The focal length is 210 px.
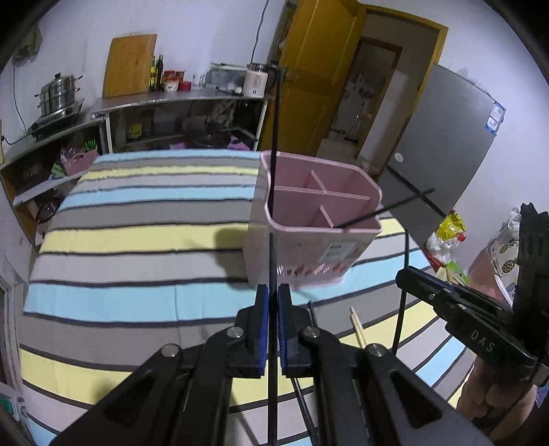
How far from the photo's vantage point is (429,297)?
121 mm

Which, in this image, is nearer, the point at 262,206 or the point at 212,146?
the point at 262,206

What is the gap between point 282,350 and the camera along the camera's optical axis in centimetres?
7.3

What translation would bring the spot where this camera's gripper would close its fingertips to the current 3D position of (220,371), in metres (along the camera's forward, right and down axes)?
(-0.072, -0.017, 0.011)

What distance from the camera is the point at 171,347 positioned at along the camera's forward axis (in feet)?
0.215

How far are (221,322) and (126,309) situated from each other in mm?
115

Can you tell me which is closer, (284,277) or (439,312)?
(439,312)

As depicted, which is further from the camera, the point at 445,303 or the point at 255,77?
the point at 255,77

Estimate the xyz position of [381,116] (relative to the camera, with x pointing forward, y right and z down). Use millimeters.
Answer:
(2328, 1541, -1682)

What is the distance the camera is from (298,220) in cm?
24.0

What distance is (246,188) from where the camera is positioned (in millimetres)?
396

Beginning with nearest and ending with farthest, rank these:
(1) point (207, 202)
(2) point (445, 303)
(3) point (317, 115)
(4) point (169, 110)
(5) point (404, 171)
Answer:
(2) point (445, 303)
(1) point (207, 202)
(5) point (404, 171)
(4) point (169, 110)
(3) point (317, 115)

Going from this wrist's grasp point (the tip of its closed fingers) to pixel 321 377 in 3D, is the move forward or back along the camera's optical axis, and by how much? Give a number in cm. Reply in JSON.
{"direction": "back", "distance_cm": 7.4}

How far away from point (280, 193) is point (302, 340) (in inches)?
6.27

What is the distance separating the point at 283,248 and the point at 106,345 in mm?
226

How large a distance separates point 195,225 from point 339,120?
3.729 m

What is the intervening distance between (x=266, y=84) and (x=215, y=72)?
1.261ft

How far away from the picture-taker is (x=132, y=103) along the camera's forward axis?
714 millimetres

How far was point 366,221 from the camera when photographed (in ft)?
0.825

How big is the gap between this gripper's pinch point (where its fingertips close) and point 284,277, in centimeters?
12.3

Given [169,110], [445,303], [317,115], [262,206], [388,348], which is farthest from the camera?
[317,115]

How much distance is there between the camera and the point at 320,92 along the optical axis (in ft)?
4.973

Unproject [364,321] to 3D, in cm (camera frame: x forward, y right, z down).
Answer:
(25.8, 13.0, 11.9)

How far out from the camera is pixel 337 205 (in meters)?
0.241

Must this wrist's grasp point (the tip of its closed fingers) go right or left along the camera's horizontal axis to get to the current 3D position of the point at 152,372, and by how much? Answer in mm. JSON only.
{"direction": "left", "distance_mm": 40}

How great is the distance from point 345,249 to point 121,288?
274 mm

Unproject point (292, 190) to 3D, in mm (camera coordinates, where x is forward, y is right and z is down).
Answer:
(213, 22, -47)
